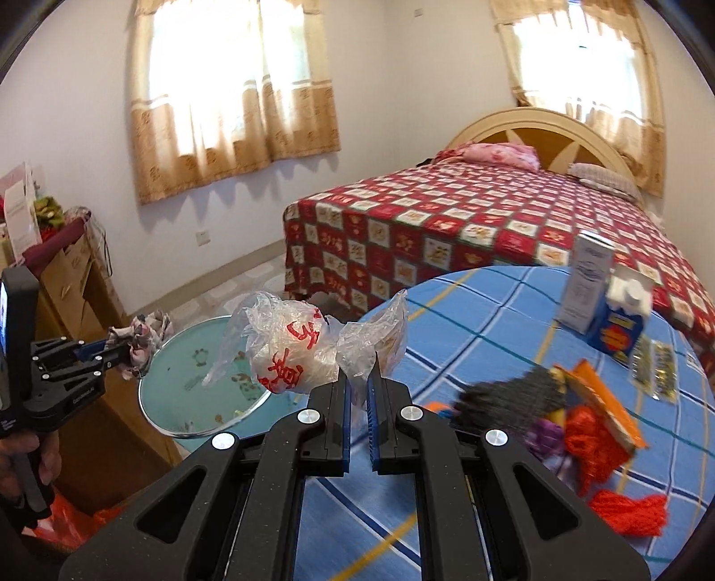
(1) Work out how far pixel x=450, y=83 is from the camera's viewpoint.
Solution: ~195.0 centimeters
(2) Work out how far pixel x=321, y=56 is from the camera's viewpoint.
Solution: ~152.1 centimeters
(3) Work out how far pixel x=527, y=205 is from the camera's viewpoint.
Solution: ~81.6 centimeters
(4) Work out how far pixel x=222, y=149 is from the camera's viewpoint.
Solution: ~137.0 centimeters
